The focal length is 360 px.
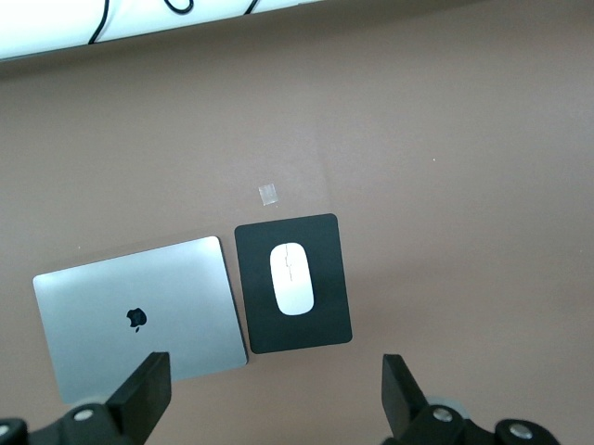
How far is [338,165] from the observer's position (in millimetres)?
565

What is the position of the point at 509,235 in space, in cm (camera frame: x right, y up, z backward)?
(33.1, -1.3, -56.5)

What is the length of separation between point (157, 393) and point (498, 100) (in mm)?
616

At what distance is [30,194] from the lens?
1.872 ft

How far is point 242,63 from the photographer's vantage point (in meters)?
0.56

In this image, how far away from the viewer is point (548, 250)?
0.56 metres

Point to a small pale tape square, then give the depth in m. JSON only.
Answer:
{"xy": [267, 193], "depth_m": 0.567}

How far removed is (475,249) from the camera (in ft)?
1.86

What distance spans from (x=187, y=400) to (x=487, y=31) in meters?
0.75

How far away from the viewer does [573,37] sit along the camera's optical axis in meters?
0.55

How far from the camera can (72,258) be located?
22.56 inches

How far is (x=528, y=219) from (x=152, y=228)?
1.954ft

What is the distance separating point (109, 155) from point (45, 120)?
11.7cm

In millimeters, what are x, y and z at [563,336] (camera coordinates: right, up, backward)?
(421, -175, -569)

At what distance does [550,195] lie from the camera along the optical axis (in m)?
0.56
